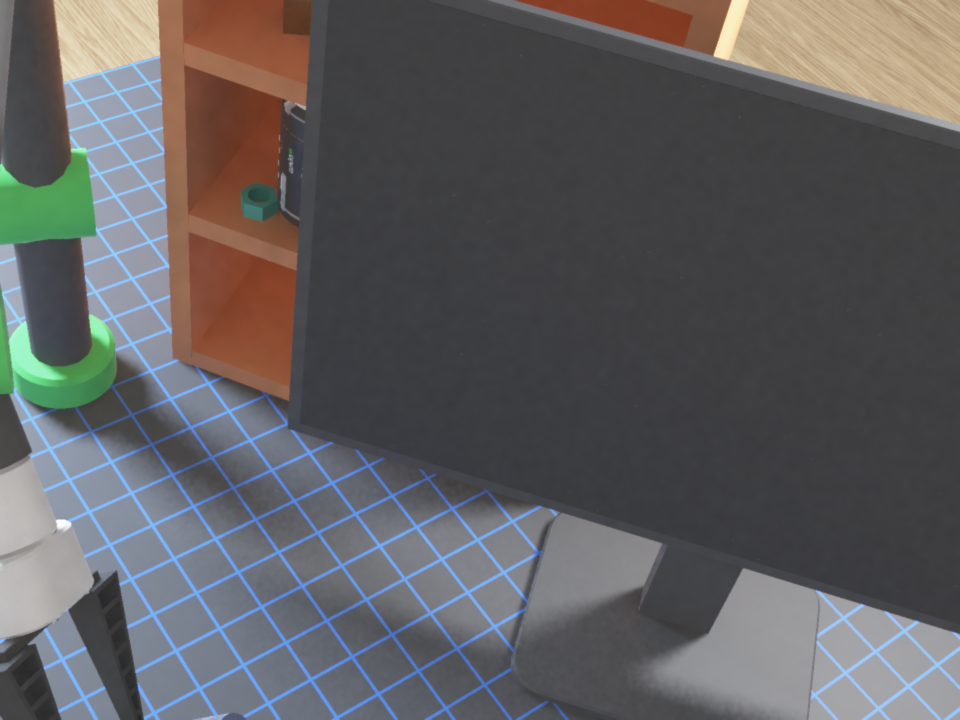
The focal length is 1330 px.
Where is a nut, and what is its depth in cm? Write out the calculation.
Position in the image: (259, 195)
Edges: (240, 202), (277, 202)
Apparent size = 277 - 240 = 37 px
Physical size ≈ 2.7 cm
Depth = focal length × physical size / apparent size = 1330 × 2.7 / 37 = 97.1 cm
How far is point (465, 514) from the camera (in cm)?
106.0
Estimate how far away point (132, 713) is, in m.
0.758
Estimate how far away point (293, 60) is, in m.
0.885
